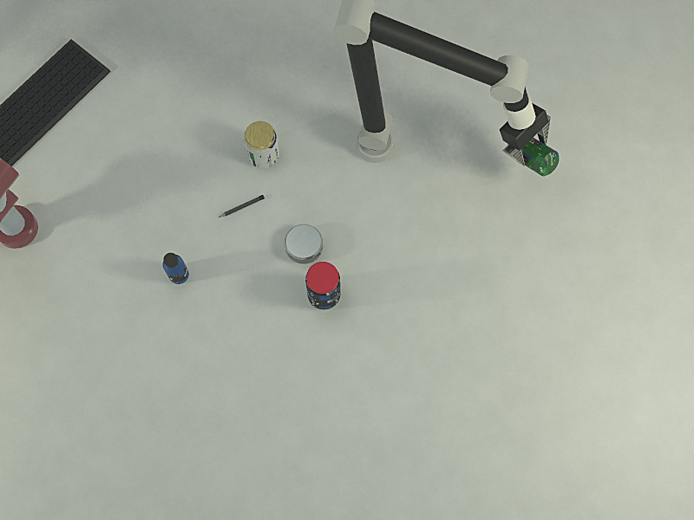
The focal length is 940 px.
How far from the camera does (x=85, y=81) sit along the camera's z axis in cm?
222.7

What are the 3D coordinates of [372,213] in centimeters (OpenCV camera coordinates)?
(5.8, -10.5, 214.0)

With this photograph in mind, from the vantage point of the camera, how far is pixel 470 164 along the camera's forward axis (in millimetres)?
2179

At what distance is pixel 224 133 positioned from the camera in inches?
86.72

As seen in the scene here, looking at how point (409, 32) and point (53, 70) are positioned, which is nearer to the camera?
point (409, 32)

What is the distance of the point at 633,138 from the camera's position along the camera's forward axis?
2200 mm

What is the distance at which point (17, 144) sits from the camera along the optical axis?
85.63 inches

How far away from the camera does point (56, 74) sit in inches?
88.02

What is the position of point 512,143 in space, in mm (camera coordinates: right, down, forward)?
(342, -241, 1950)

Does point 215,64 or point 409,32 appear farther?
point 215,64

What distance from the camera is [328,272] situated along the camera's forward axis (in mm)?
1956

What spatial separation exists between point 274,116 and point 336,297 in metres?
0.49

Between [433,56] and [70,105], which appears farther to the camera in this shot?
[70,105]

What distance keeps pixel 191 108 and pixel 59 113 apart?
1.004ft

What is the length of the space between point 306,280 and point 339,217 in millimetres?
229

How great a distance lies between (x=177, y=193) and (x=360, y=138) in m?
0.44

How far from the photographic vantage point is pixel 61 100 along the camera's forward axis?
2.21m
